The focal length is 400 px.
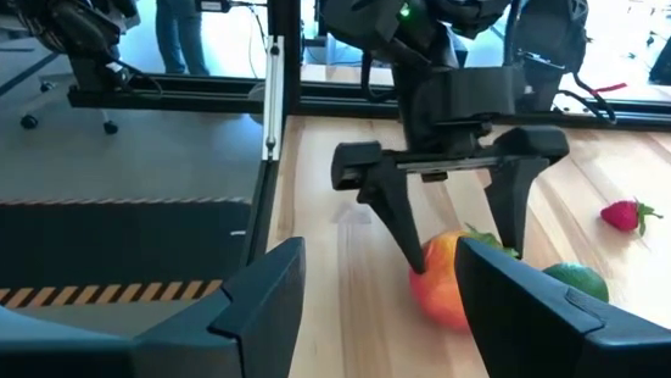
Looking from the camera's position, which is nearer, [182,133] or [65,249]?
[65,249]

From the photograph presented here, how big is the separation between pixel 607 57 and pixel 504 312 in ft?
13.732

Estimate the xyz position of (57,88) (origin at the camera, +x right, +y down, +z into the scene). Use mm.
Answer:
(-1623, -588, 2391)

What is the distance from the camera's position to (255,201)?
0.402 metres

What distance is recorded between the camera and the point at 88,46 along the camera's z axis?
0.478 meters

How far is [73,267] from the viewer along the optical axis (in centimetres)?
138.3

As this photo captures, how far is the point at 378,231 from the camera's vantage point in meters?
0.377

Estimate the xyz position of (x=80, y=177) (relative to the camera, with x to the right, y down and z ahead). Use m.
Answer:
(-1.100, -0.050, 1.763)

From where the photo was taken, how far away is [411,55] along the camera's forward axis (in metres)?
0.291

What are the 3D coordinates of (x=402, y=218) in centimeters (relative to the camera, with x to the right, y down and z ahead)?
(5.0, 2.2, 29.3)

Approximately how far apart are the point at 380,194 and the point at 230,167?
1.673 meters

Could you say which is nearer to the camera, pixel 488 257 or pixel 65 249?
pixel 488 257

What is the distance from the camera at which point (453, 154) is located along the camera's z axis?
30.1 cm

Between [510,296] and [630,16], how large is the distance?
4974 millimetres

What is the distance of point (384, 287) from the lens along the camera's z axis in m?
0.325

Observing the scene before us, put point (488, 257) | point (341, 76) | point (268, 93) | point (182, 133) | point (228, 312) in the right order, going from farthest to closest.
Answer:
point (182, 133) > point (341, 76) > point (268, 93) > point (488, 257) > point (228, 312)

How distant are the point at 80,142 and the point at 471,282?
2.282 metres

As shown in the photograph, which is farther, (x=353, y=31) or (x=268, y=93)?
(x=268, y=93)

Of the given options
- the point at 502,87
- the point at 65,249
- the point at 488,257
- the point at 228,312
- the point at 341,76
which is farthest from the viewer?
the point at 65,249

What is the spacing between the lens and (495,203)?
0.316 meters

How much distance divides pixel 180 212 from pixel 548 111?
141.7cm

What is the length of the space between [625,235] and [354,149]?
1.001ft

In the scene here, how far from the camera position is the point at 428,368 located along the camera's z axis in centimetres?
27.1
